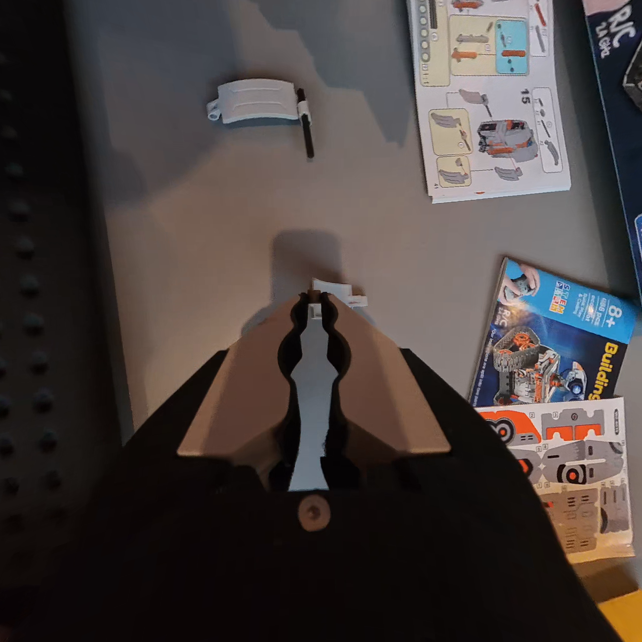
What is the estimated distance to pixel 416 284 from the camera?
0.213 m

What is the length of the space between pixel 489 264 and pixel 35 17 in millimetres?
339

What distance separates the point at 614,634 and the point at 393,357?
6.4 cm

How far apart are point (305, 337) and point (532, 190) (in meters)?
0.221

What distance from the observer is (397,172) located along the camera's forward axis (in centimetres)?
21.3

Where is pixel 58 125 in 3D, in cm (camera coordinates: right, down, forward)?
(-15.9, -11.8, 16.5)

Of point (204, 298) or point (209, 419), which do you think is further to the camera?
point (204, 298)

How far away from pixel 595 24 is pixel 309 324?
31.1 centimetres

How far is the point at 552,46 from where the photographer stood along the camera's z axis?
0.750ft

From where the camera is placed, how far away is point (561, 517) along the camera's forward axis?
223 mm

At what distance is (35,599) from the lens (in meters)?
0.153

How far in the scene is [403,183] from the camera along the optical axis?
0.214m

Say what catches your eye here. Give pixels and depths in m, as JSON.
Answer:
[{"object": "sticker sheet", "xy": [576, 472], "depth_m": 0.226}, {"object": "black axle", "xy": [306, 135], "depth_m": 0.192}, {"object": "blue booklet", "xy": [559, 341], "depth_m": 0.224}, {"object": "curved grey panel", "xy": [257, 101], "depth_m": 0.185}, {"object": "matte grey table", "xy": [203, 213], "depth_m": 0.193}]

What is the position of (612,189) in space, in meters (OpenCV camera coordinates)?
(0.250, -0.113, 0.239)

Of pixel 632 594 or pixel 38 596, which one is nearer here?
pixel 38 596

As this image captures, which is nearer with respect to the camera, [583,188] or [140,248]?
[140,248]

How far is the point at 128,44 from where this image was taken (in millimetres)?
188

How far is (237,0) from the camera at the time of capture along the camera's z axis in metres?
0.199
